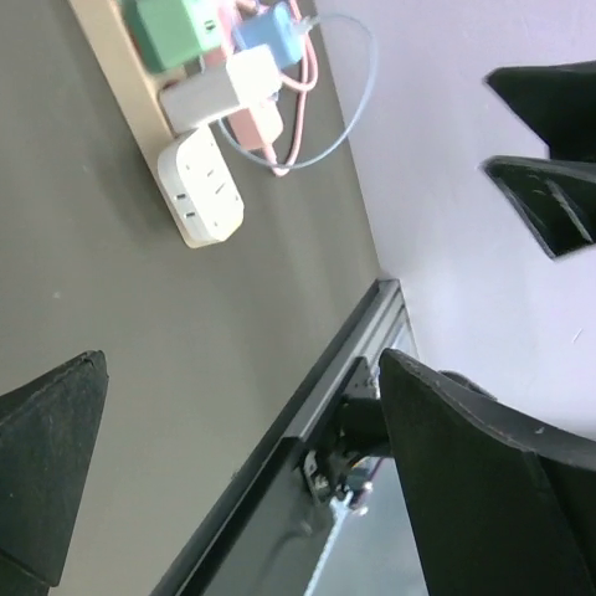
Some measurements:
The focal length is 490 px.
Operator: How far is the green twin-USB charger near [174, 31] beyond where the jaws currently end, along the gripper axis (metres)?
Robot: 0.211
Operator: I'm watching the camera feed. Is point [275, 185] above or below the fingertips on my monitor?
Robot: Above
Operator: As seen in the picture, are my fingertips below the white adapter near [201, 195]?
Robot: Yes
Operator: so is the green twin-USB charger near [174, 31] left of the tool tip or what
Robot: Yes
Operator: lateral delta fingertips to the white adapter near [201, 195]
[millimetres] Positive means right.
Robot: -24
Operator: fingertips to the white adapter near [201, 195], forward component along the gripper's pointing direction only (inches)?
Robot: 6.3
